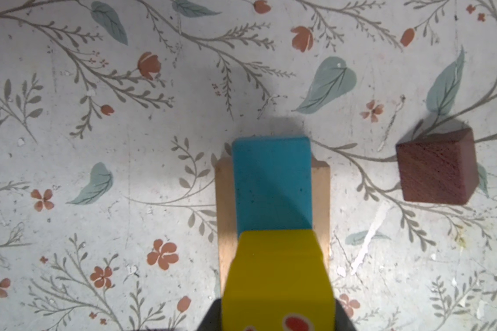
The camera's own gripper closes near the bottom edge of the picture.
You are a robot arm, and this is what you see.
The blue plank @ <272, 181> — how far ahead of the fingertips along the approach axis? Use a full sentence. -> Along where the gripper points, the separation between its tips and the blue plank @ <272, 181> is 0.033 m.
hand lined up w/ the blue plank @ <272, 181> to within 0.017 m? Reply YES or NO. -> NO
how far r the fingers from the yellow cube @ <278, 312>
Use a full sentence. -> Measured from the fingertips, the yellow cube @ <278, 312> is 0.024 m away.
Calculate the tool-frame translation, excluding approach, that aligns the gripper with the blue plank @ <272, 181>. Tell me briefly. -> Move 0.001 m to the right and 0.028 m up.
